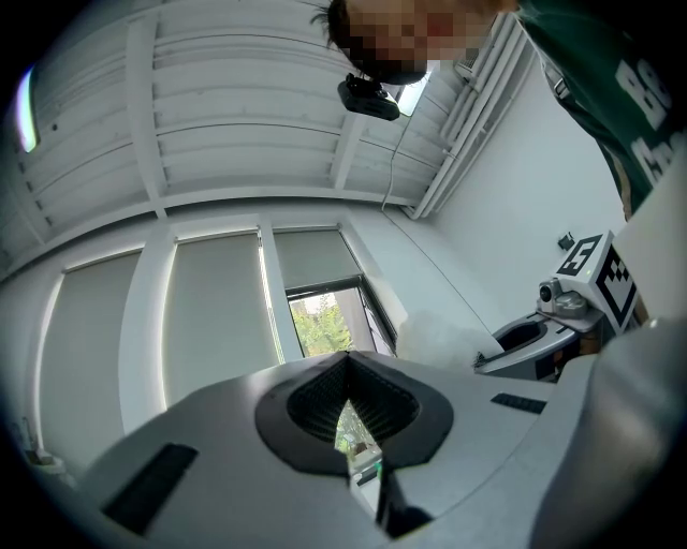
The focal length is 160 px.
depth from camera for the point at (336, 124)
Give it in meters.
1.108 m
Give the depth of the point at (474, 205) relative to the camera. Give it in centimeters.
173.4 cm
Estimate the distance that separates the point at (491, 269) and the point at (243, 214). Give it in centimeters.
279.4 cm
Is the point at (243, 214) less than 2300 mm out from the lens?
yep
